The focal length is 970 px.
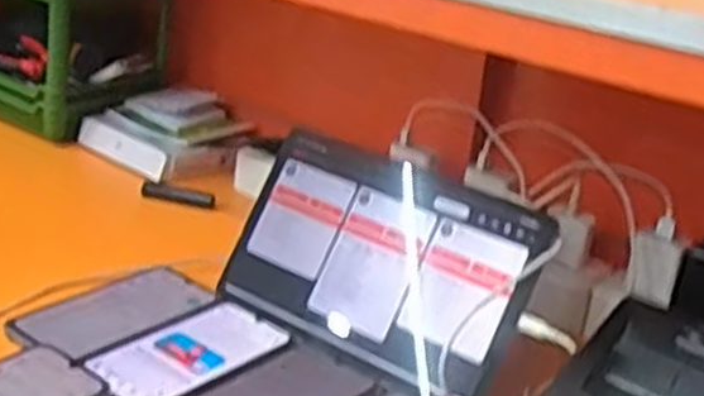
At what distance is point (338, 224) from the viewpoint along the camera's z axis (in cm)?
81.2

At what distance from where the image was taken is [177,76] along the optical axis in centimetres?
126.8

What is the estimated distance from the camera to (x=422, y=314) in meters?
0.760

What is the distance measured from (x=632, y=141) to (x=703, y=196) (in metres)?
0.085

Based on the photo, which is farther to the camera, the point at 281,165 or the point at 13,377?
the point at 281,165

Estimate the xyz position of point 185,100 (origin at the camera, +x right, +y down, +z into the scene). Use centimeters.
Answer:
(-20.2, -11.7, 115.4)

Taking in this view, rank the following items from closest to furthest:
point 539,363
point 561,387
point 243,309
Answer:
1. point 561,387
2. point 539,363
3. point 243,309

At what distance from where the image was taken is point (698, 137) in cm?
98.1

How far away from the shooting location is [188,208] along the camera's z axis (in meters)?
1.028

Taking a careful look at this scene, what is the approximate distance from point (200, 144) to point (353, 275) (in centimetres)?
38.2

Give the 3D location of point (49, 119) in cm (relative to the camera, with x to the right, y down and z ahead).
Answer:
(-36.3, -9.4, 113.6)

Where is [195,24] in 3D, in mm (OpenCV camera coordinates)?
(-203, -223, 1228)

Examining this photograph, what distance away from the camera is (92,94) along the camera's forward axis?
1145 millimetres

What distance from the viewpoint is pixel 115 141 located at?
1.120m

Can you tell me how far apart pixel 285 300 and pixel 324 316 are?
4.0 cm

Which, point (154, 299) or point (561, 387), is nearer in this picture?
point (561, 387)

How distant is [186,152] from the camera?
3.596 ft

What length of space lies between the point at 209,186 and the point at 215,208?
0.037 metres

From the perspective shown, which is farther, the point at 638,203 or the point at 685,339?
the point at 638,203

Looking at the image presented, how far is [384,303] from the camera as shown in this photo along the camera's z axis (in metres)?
0.774

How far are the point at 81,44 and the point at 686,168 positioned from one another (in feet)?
2.419

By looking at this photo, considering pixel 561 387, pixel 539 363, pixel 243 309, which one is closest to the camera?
pixel 561 387

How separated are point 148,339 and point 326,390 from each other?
14.3 centimetres
